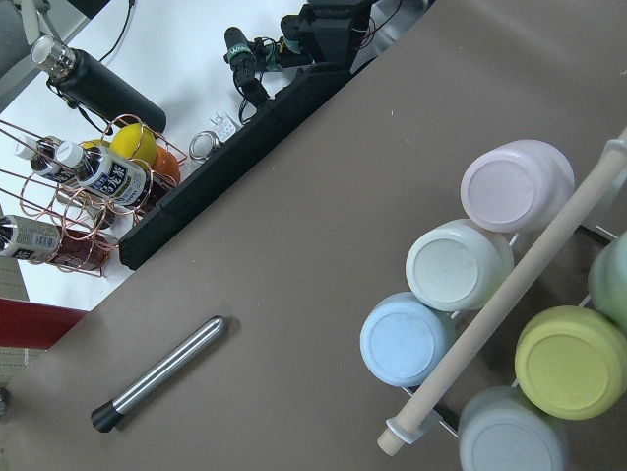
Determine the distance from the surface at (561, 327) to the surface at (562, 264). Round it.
0.18 meters.
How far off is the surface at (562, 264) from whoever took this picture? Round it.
0.43 meters.
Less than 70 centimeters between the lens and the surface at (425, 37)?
Yes.
